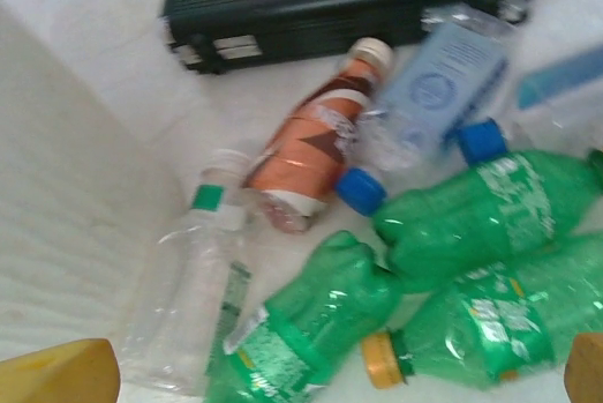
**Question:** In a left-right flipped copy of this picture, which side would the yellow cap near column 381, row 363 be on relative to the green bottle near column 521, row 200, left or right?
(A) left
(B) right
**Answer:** B

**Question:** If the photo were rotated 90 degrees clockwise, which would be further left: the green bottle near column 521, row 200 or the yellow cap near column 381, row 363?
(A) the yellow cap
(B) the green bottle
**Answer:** A

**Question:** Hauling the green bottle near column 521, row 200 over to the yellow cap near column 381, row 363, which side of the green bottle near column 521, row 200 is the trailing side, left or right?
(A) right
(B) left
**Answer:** A

